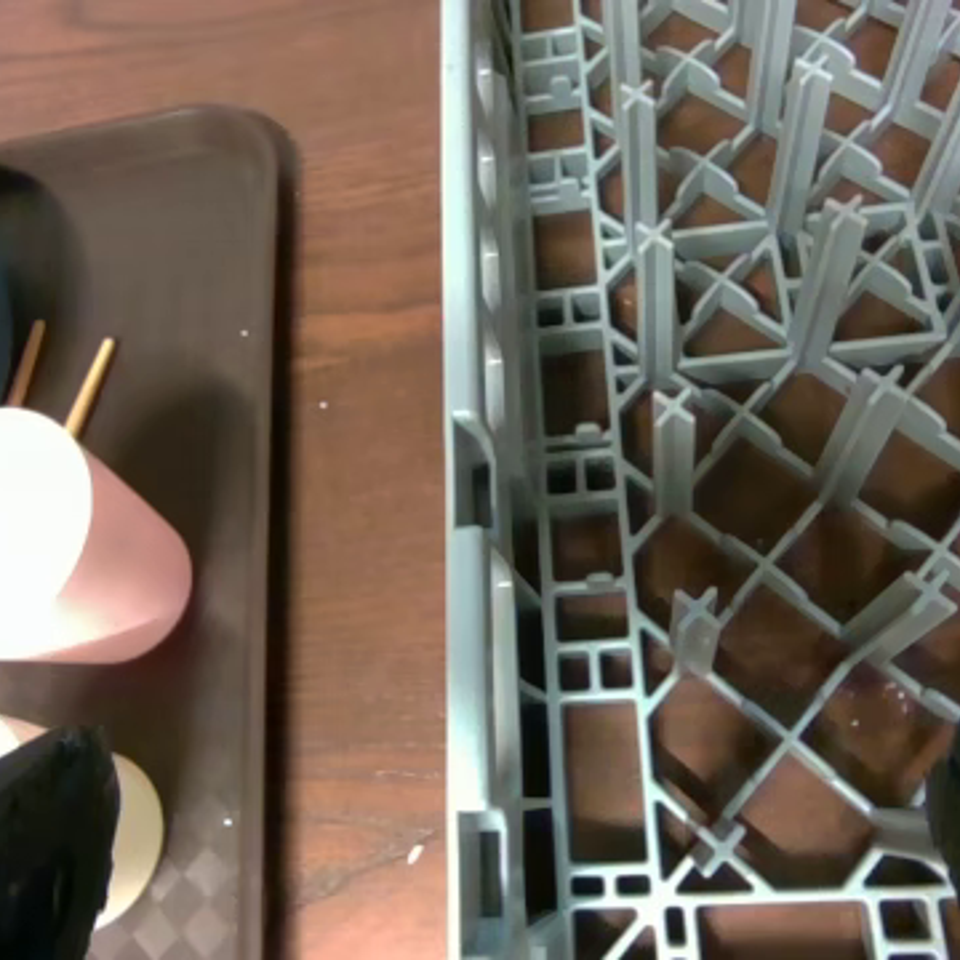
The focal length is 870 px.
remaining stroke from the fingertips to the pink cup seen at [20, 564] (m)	0.141
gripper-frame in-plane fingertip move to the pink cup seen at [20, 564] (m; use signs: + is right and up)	(-0.142, -0.054)
